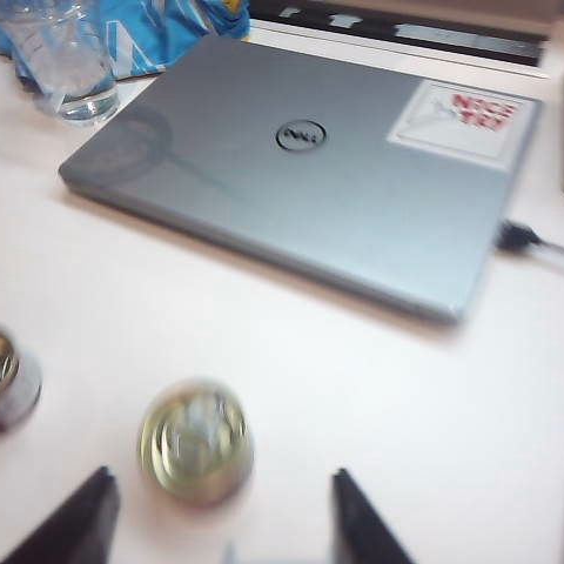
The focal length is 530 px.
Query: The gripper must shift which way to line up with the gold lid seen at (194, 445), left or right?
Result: Should be left.
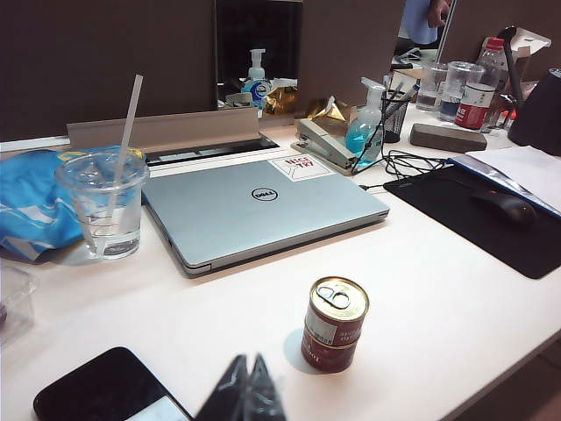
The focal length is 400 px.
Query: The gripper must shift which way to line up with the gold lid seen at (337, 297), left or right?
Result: Should be right.
